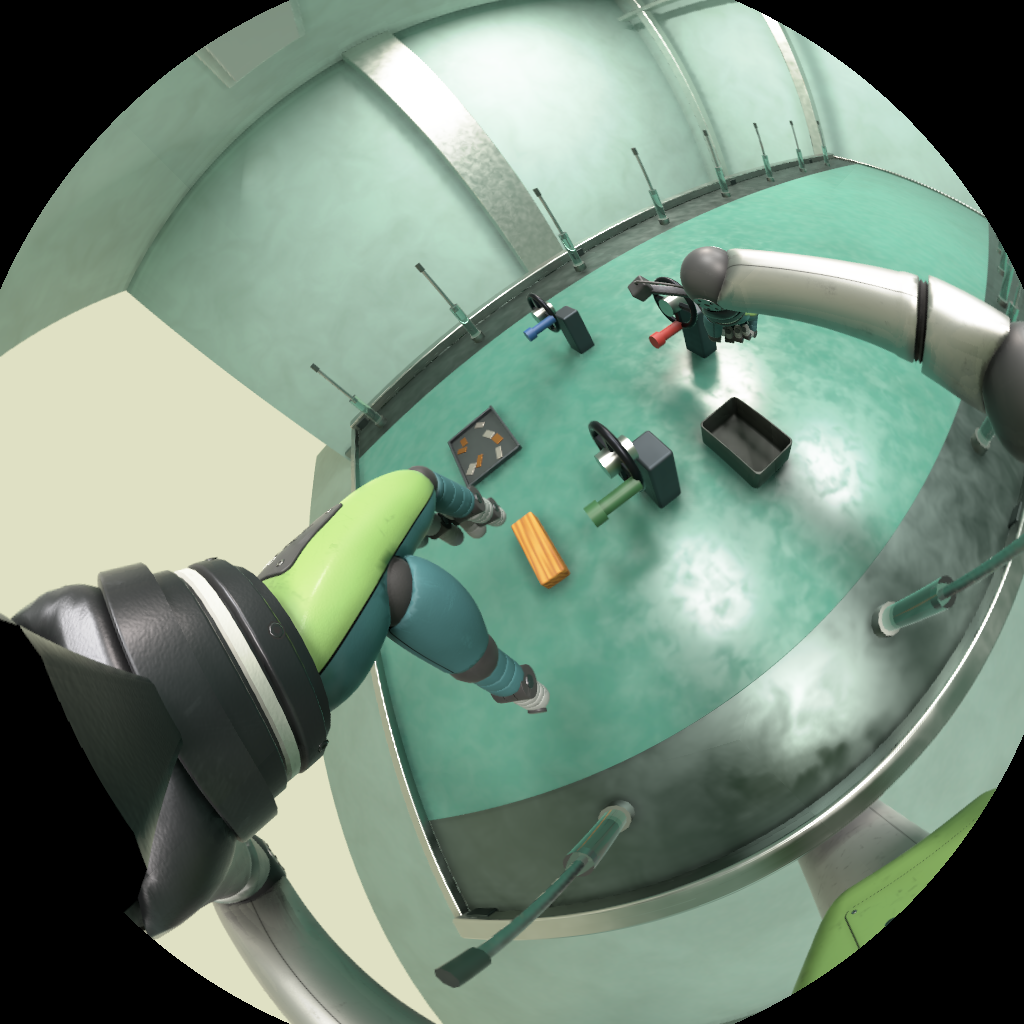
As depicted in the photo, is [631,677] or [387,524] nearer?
[387,524]

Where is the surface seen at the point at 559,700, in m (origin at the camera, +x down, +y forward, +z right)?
(0.269, 0.426, 0.068)

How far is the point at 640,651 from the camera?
0.403 metres

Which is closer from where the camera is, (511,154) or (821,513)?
(821,513)

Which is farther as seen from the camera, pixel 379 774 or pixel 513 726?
pixel 379 774

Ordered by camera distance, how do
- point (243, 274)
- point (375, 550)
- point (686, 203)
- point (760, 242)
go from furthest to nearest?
point (243, 274) → point (686, 203) → point (760, 242) → point (375, 550)

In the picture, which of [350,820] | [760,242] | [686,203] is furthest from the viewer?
[350,820]

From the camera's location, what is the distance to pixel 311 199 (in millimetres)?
1398

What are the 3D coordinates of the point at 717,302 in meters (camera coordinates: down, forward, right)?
(-0.210, 0.248, 0.206)

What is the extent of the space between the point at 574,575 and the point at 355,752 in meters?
2.056

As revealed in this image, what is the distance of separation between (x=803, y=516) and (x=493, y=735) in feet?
1.852

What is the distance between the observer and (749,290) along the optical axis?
20.1 centimetres

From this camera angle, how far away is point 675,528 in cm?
45.3

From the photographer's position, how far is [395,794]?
1306mm

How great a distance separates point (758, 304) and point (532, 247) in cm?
289.9

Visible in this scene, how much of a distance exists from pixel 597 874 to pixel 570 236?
12.156 ft

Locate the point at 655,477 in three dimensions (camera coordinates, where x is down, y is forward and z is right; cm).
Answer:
(-4.5, 41.2, 18.8)

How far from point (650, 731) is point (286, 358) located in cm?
324.2

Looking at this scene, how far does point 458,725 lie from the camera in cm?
48.1

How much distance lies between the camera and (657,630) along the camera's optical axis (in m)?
0.404

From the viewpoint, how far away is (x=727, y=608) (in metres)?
0.365

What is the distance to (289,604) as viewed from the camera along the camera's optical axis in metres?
0.065

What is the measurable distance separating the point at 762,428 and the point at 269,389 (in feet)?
10.923
